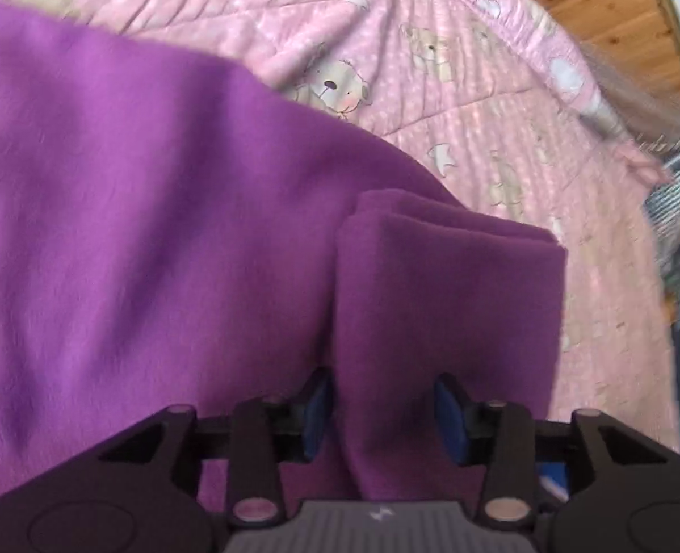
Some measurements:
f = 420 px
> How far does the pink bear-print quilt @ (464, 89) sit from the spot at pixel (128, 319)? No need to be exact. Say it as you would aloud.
Twelve inches.
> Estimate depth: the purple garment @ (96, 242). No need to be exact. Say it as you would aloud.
Four inches.
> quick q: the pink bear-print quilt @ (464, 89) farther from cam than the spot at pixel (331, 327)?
Yes.
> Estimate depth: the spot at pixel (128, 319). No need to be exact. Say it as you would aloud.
Five inches.
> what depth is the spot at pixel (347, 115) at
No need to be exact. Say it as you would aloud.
Eight inches.
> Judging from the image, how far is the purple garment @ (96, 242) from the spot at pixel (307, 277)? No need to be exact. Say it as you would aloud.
Three inches.
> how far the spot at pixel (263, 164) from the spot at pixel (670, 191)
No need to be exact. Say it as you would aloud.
Thirty-five inches.
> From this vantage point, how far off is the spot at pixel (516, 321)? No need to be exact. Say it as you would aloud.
Seven inches.
